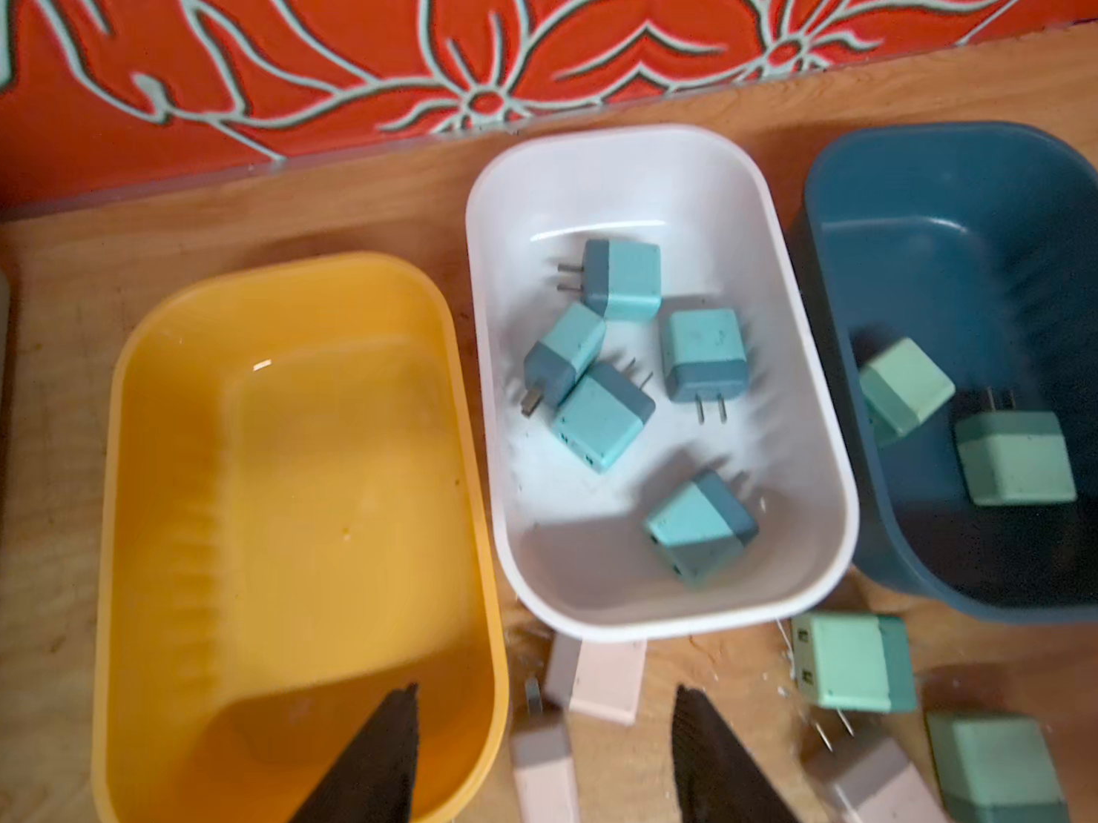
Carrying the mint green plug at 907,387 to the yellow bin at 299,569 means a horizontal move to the left in the frame.
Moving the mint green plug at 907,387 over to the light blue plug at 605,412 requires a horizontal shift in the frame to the left.
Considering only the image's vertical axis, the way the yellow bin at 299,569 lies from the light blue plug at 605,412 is down.
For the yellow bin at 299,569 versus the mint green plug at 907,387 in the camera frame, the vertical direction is down.
